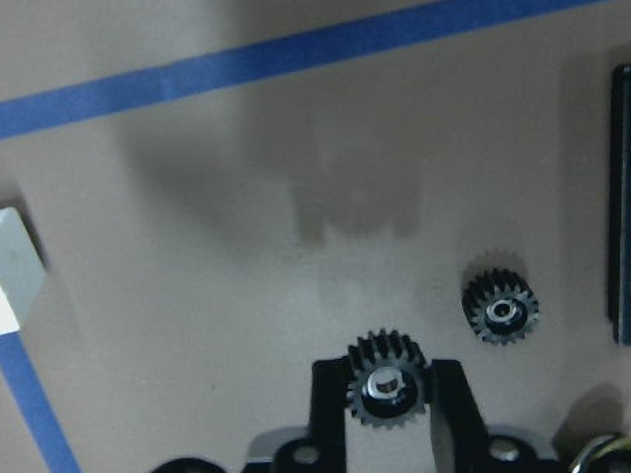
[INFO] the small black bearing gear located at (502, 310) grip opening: 0.8 in
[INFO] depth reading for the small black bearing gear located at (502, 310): 7.7 in
